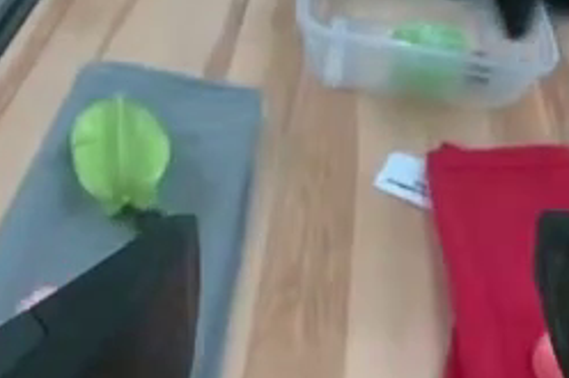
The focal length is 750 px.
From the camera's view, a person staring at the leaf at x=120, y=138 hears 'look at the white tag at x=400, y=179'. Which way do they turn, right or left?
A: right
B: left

A: right

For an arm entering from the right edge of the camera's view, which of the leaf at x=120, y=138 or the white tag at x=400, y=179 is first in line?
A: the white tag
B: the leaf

A: the white tag

